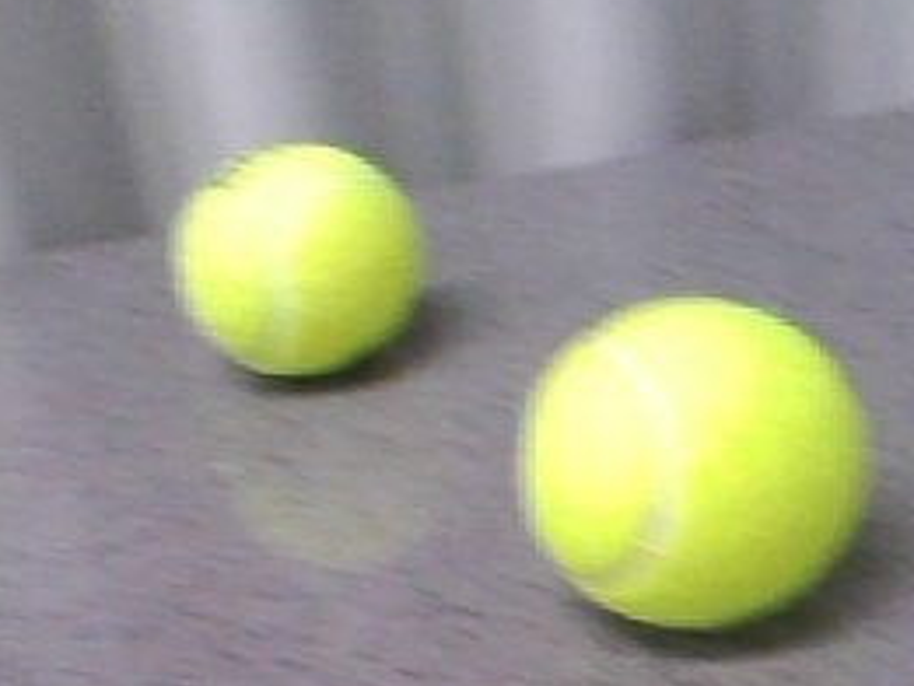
The depth of the ball located at [691, 446] is 32.0 centimetres.
Side to side, the width of the ball located at [691, 446] is about 6.8 centimetres.
